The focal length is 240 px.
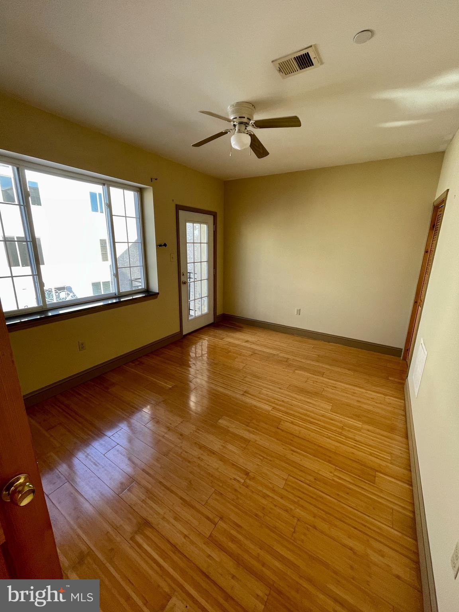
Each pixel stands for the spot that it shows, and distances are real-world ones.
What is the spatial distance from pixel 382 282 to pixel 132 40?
3.63m

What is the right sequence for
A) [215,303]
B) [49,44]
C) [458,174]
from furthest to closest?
1. [215,303]
2. [458,174]
3. [49,44]

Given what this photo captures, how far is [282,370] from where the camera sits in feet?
10.2

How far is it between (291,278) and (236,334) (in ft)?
4.52

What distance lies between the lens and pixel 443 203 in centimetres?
253

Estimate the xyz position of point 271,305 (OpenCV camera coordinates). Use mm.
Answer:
(787, -11, 4422)

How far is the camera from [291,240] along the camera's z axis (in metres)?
4.02

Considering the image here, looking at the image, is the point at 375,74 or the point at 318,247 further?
the point at 318,247

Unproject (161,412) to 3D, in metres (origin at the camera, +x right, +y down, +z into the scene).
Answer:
(-0.66, 1.03, 2.31)

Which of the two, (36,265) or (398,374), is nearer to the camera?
(36,265)

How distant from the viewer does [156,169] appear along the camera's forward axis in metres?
3.16

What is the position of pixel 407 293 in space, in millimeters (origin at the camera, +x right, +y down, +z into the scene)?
(2461, -174, 3299)

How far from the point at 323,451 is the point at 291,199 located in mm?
3510

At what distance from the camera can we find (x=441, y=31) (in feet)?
4.10

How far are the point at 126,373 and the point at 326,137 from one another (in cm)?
351

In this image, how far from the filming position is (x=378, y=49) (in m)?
1.38

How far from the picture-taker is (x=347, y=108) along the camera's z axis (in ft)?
6.49

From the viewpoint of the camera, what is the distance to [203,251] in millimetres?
4262

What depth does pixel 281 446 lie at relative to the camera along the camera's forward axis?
6.34ft

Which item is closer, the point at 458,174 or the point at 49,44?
the point at 49,44

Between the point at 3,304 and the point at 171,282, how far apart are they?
1912 mm

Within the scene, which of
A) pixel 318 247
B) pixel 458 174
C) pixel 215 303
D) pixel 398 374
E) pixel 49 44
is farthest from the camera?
pixel 215 303

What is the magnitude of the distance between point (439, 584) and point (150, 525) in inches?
55.2
